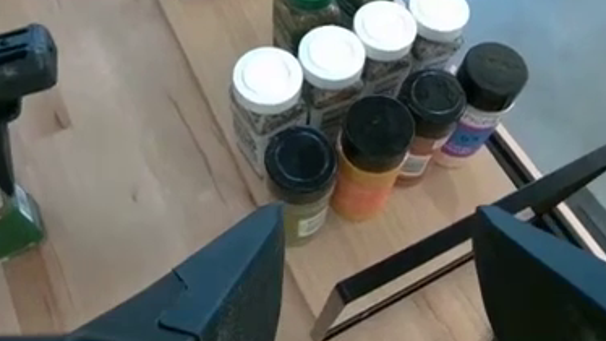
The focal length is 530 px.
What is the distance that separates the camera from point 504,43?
5.166 ft

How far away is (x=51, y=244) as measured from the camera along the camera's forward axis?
438 millimetres

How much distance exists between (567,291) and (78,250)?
428mm

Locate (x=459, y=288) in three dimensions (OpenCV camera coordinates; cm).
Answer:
(13.1, 9.7, 43.7)

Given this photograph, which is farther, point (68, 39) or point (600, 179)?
point (600, 179)

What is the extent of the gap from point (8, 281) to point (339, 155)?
0.926 ft

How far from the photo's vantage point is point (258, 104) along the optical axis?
0.33m

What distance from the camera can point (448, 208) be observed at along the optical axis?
418mm

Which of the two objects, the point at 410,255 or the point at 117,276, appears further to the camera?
the point at 117,276

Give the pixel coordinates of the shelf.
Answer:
(452,250)

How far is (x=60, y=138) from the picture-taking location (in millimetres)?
477

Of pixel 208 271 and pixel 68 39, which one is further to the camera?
pixel 68 39

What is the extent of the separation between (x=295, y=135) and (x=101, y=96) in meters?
0.26

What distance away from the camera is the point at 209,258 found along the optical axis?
8.1 centimetres

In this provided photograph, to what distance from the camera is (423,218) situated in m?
0.41

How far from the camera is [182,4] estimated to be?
0.49 m

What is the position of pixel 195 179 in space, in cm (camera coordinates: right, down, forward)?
(-9.4, 0.7, 46.8)

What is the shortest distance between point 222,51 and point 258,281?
413 millimetres
